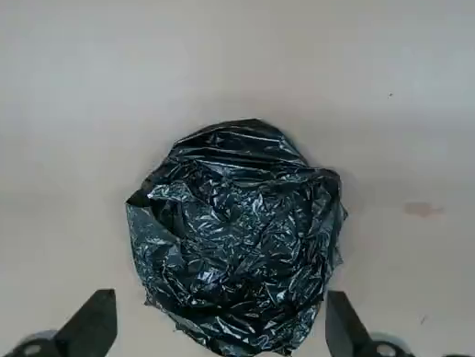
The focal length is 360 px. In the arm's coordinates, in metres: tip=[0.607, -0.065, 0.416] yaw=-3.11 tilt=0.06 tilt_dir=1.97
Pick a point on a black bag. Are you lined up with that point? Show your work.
Black bag: pixel (235, 224)
Spot straight below the gripper: (235, 169)
Gap right in the picture ≈ -0.002 m
Gap up in the picture ≈ -0.091 m
Picture right, in the arm's axes = (cos(yaw), sin(yaw)) = (cos(-3.11), sin(-3.11)) = (-1.000, -0.032)
Picture up, in the arm's axes = (-sin(yaw), cos(yaw)) = (0.032, -1.000)
Move = gap right × picture right + gap up × picture up = -0.002 × (-1.000, -0.032) + (-0.091) × (0.032, -1.000) = (-0.001, 0.091) m
New position = tip + move = (0.607, -0.065) + (-0.001, 0.091) = (0.606, 0.026) m
Distance to move = √((-0.001)² + 0.091²) = 0.091 m
Lined up (within 0.02 m)? 0.091 ≥ 0.02, so no
